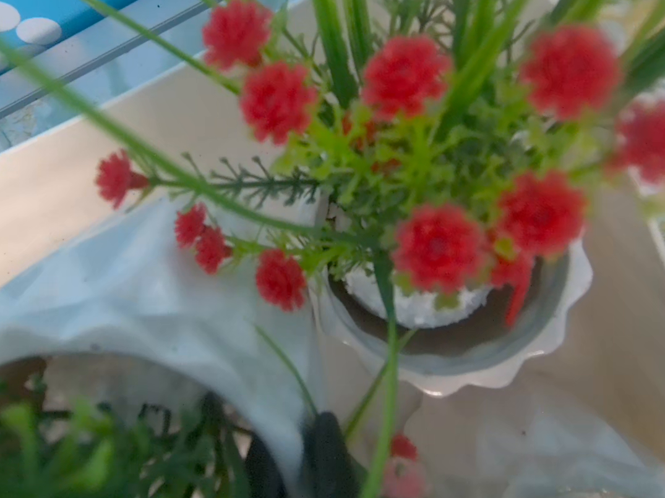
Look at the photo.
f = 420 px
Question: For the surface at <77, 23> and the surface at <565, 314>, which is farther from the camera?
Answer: The surface at <77, 23>.

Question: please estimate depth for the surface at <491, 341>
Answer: 13.5 cm.

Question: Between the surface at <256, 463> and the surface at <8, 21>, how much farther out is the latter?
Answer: 12.5 cm.

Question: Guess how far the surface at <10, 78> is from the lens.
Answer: 22.9 cm.

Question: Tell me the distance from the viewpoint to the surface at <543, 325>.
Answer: 13.1 cm.

